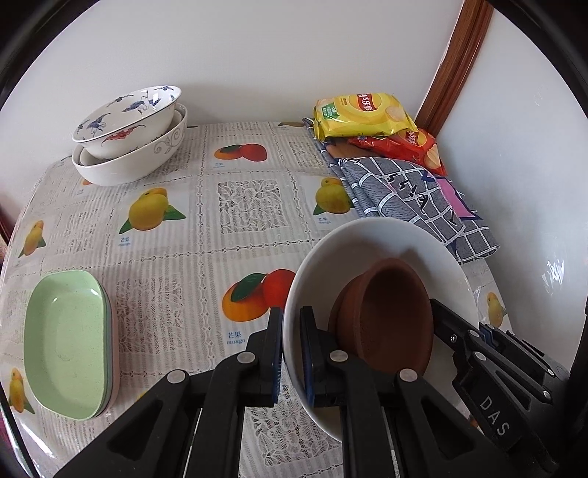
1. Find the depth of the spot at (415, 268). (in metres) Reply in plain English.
The spot at (415, 268) is at a depth of 0.134 metres.
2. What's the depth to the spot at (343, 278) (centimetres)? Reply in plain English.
The estimated depth of the spot at (343, 278) from the camera is 12.4 centimetres.
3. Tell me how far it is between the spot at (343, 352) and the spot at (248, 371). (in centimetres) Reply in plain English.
A straight line from the spot at (343, 352) to the spot at (248, 371) would be 3.6 centimetres long.
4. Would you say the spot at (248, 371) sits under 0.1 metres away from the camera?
Yep.
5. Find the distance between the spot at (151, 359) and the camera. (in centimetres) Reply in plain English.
The spot at (151, 359) is at a depth of 16.4 centimetres.
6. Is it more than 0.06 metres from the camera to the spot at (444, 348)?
Yep.
